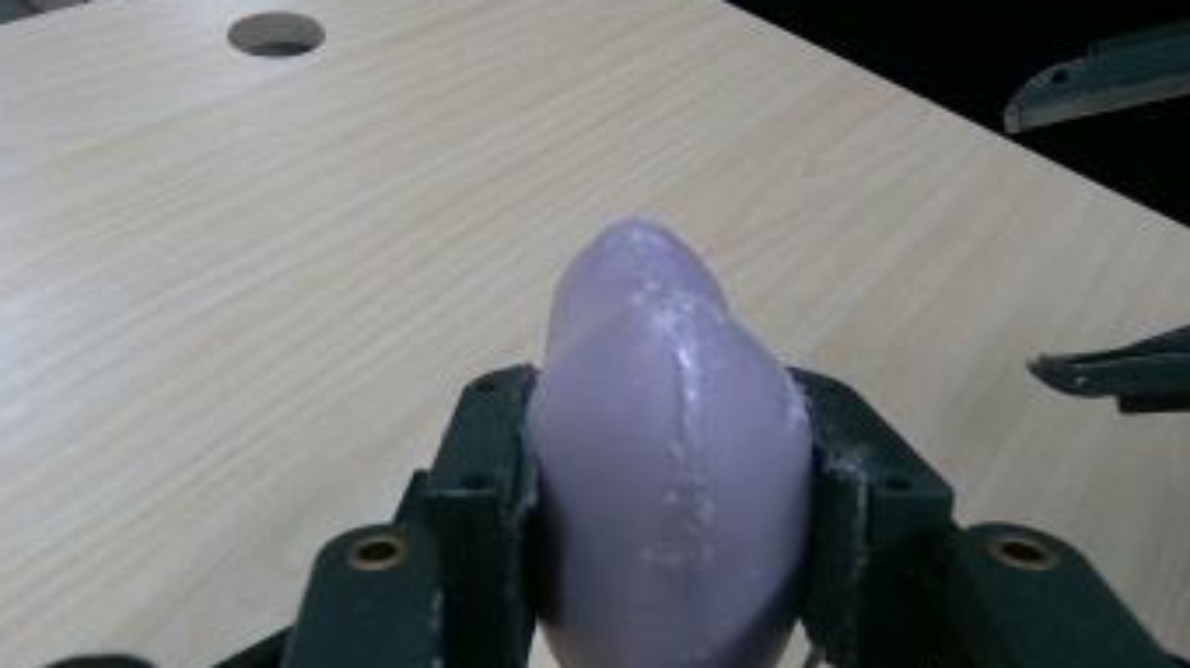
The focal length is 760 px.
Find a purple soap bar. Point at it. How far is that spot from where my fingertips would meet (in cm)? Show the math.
Where the fingertips would meet: at (656, 425), depth ≈ 11.4 cm
Purple soap bar: at (670, 442), depth ≈ 7.2 cm
Ahead = object depth − fingertip depth = 7.2 − 11.4 = -4.2 cm
Right of the fingertips ≈ -0.2 cm
Down from the fingertips ≈ -0.1 cm
Distance = √(ahead² + right² + down²) = √((-4.2)² + (-0.2)² + (-0.1)²) = 4.2 cm
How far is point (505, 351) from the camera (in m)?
0.289
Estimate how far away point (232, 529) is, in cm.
22.8
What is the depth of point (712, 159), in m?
0.396
